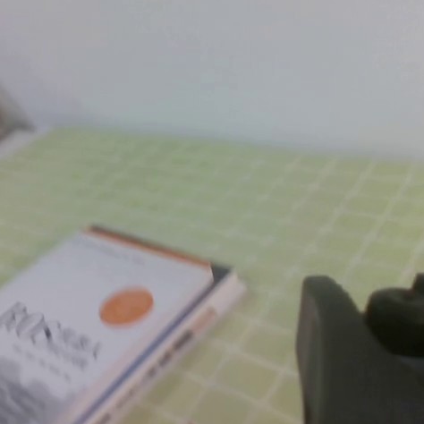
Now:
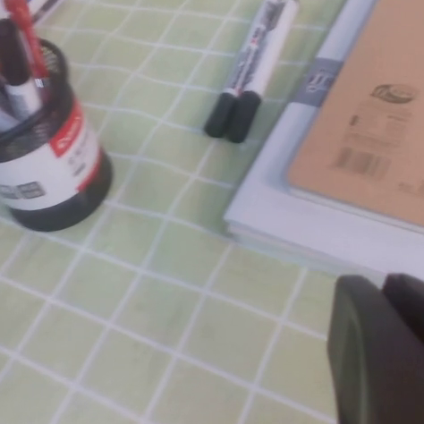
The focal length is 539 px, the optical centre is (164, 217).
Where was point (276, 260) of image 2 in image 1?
out of view
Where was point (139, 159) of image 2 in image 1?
out of view
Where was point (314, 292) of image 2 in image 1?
out of view
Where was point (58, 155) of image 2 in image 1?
out of view
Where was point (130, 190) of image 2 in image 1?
out of view
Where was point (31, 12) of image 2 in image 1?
[163, 349]
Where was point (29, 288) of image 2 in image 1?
out of view
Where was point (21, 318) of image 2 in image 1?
out of view
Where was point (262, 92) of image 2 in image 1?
out of view
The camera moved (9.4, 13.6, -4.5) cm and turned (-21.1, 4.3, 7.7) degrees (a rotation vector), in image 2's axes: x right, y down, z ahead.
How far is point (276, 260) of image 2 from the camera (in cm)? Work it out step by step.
Match in image 1: out of view, so can't triangulate
Estimated depth ≈ 31.8 cm
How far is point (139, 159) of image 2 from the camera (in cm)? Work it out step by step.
Match in image 1: out of view, so can't triangulate
Estimated depth ≈ 39.1 cm
